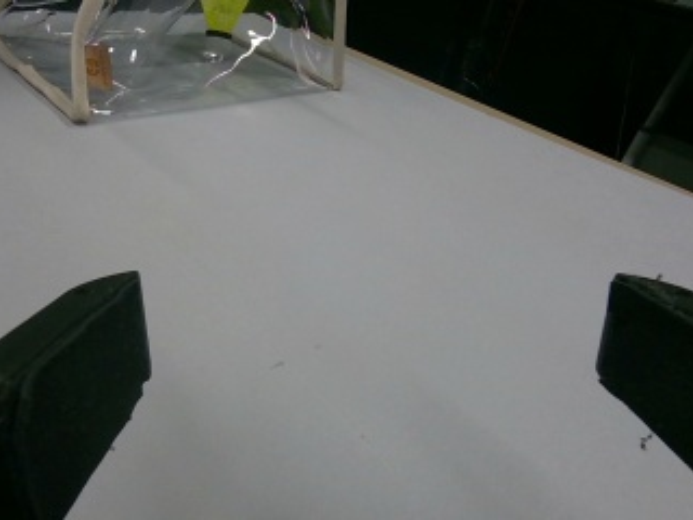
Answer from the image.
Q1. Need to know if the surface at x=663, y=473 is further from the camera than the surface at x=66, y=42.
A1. no

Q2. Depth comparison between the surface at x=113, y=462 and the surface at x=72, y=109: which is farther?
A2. the surface at x=72, y=109

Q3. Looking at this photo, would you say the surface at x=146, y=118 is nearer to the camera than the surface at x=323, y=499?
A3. no

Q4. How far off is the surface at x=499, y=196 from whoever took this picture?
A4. 335 millimetres

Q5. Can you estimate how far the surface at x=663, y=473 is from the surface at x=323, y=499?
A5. 125 millimetres

